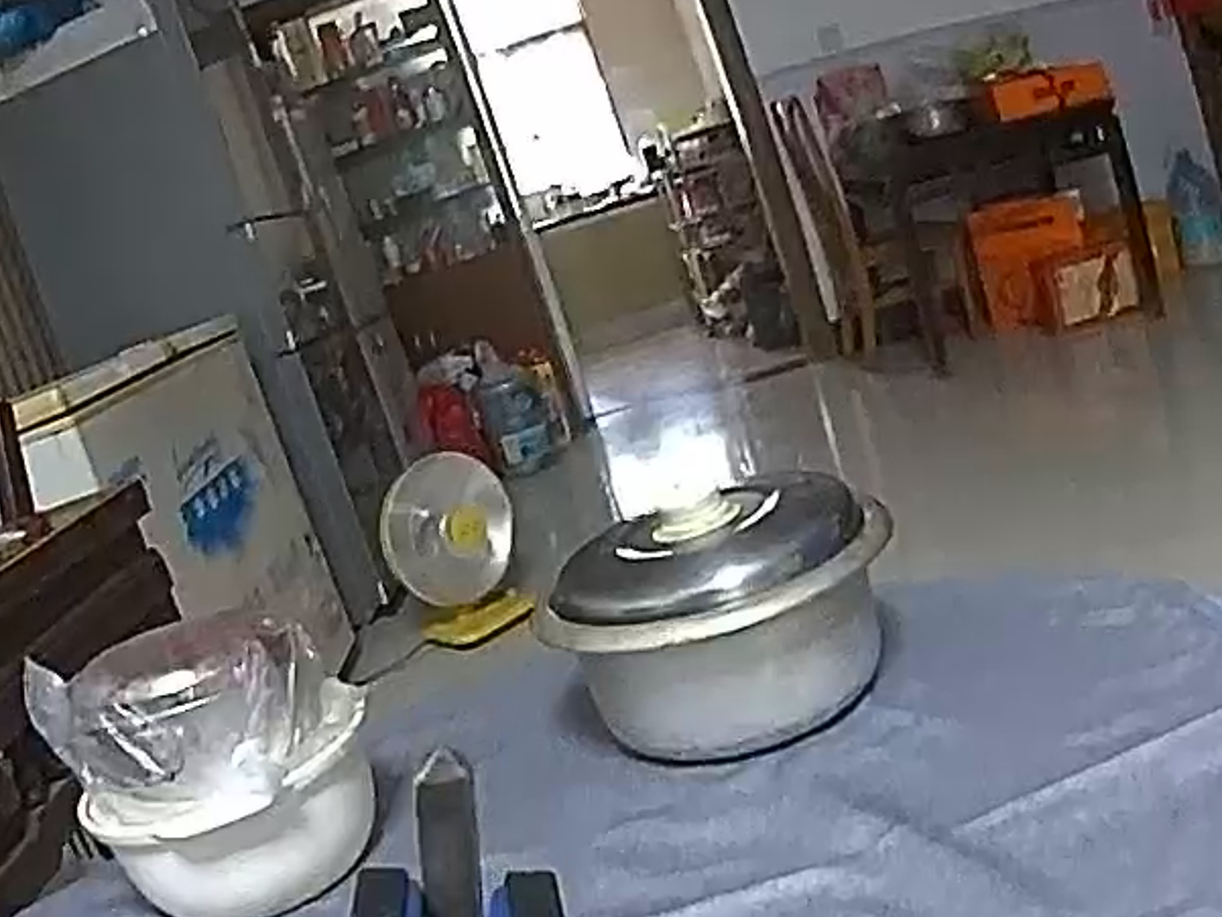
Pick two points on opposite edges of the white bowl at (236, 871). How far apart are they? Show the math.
Real size ~ 15.0 cm
Edges: (128, 873), (375, 792)
Size in pixels = sqrt((375 - 128)**2 + (873 - 792)**2) = 260 px
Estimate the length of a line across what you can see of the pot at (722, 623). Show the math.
Real size ~ 14.6 cm
Edges: (689, 502), (772, 747)
Size in pixels = sqrt((772 - 689)**2 + (747 - 502)**2) = 259 px
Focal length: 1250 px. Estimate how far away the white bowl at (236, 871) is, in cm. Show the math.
Depth = focal length * real size / size in pixels = 1250 * 15.0 / 260 = 72.1 cm
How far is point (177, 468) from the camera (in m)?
2.267
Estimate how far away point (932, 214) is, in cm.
417.6
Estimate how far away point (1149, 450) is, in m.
2.538
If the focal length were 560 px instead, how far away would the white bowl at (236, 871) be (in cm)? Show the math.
Depth = focal length * real size / size in pixels = 560 * 15.0 / 260 = 32.3 cm
